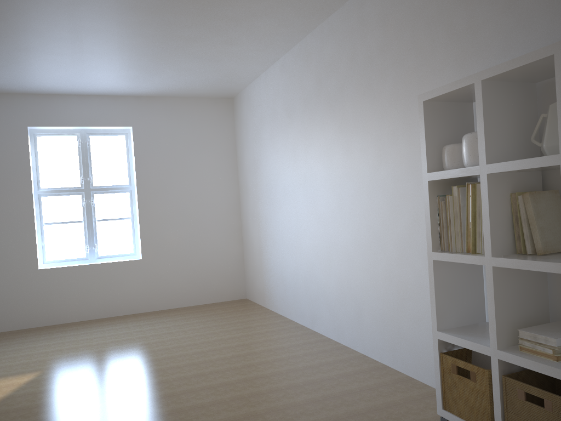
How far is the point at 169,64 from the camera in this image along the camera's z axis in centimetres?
504

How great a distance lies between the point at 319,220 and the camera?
4502 mm

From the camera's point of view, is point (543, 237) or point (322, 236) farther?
point (322, 236)

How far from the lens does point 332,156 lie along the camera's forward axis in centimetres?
417

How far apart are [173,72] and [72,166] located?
199cm

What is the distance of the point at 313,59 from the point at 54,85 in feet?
10.1

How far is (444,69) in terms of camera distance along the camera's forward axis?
2.83m

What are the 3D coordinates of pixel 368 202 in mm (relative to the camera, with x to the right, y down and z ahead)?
(672, -123, 3689)

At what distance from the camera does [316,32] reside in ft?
14.1

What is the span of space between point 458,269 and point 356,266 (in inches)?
55.2

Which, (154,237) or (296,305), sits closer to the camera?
(296,305)

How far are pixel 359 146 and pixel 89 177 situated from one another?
3.94m

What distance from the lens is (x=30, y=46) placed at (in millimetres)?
4266

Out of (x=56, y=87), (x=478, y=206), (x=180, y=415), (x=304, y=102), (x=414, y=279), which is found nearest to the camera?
(x=478, y=206)

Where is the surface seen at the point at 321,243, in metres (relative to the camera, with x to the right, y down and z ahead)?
(0.38, 0.24, 4.49)

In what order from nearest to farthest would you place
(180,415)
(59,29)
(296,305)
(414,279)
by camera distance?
(180,415), (414,279), (59,29), (296,305)

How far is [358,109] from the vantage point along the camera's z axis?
3.74 metres

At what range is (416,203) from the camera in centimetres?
316

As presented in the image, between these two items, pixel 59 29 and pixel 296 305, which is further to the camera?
pixel 296 305

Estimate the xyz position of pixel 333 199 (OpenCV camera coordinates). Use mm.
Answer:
(459, -159, 4218)

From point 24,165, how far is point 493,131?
540 cm

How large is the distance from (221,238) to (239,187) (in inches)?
29.6

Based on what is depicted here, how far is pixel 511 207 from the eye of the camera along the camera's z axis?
218cm
